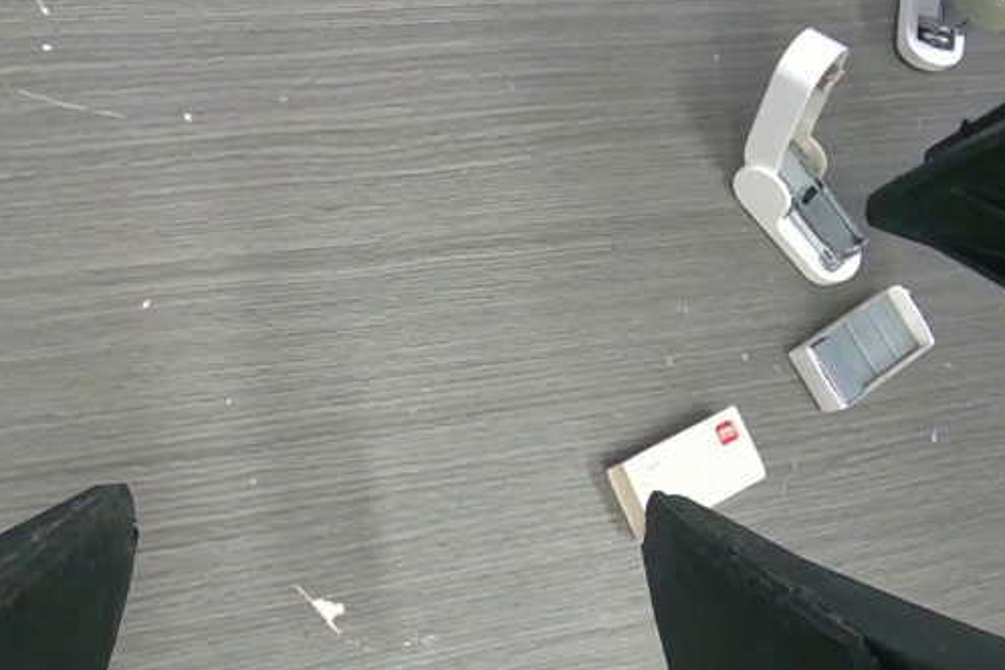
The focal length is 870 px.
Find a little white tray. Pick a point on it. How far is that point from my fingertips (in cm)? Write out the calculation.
Where the fingertips would meet: at (382, 503), depth ≈ 14.9 cm
Little white tray: at (814, 368), depth ≈ 35.1 cm
Ahead = object depth - fingertip depth = 35.1 - 14.9 = 20.2 cm
Right of the fingertips ≈ 17.0 cm
Down from the fingertips ≈ -2.9 cm
Distance = √(ahead² + right² + down²) = √(20.2² + 17.0² + (-2.9)²) = 26.6 cm
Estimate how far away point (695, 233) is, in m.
0.361
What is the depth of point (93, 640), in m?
0.128
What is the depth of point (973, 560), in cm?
37.1
